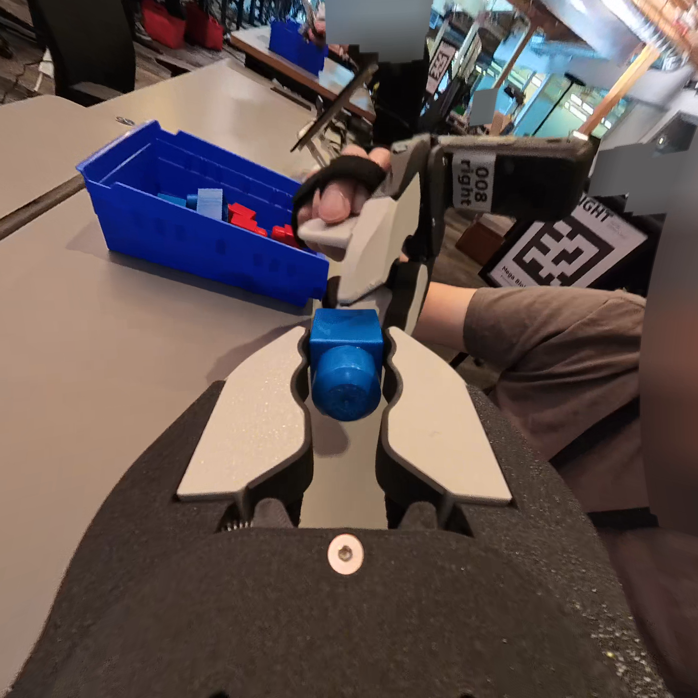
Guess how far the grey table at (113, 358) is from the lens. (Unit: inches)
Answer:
approximately 11.7 in
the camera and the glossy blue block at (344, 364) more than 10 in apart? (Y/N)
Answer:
N
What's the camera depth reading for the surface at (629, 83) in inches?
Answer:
approximately 168.4 in
